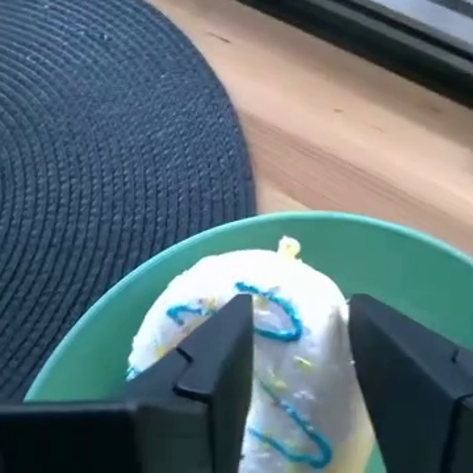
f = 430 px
1. Hey, is the round teal plate at <457, 296> at most 4cm away from the gripper's fingertips if you measure in a straight line? Return a boolean.
False
2. If the round teal plate at <457, 296> stays put, does the white blue-squiggled donut at <280, 330> need a nudge closer to the camera or farther from the camera to meet it?
Farther.
3. Which direction, right or left, gets the white blue-squiggled donut at <280, 330> over to the round teal plate at <457, 296>?
Right.
